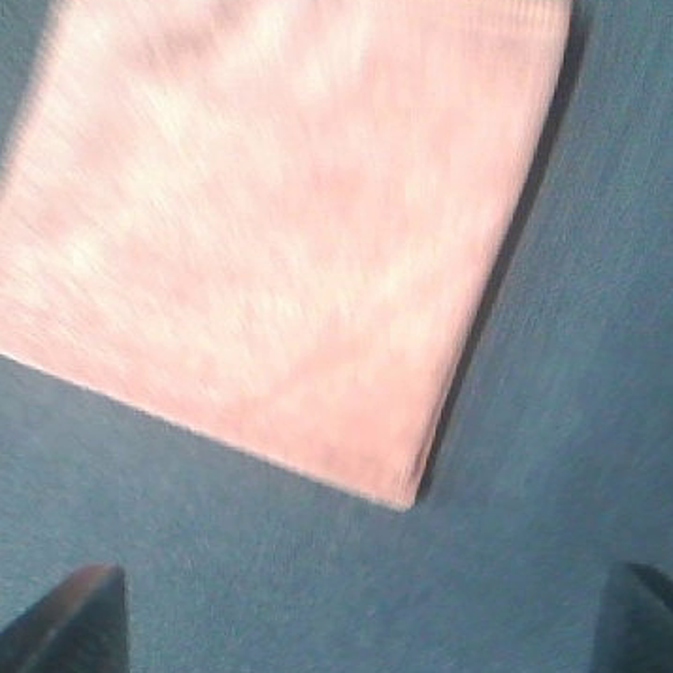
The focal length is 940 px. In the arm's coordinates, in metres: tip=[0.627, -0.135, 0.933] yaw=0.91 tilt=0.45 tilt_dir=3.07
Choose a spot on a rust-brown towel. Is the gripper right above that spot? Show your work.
Rust-brown towel: at (257, 193)
Going straight down, the gripper lands at: (497, 492)
Offset right in the picture ≈ -0.078 m
Offset up in the picture ≈ 0.097 m
Picture right, in the arm's axes = (cos(yaw), sin(yaw)) = (cos(0.91), sin(0.91)) = (0.614, 0.790)
Picture up, in the arm's axes = (-sin(yaw), cos(yaw)) = (-0.790, 0.614)
Move = offset right × picture right + offset up × picture up = -0.078 × (0.614, 0.790) + 0.097 × (-0.790, 0.614) = (-0.125, -0.002) m
New position = tip + move = (0.627, -0.135) + (-0.125, -0.002) = (0.502, -0.137) m
Distance to move = √((-0.125)² + (-0.002)²) = 0.125 m
Lined up (within 0.02 m)? 0.125 ≥ 0.02, so no
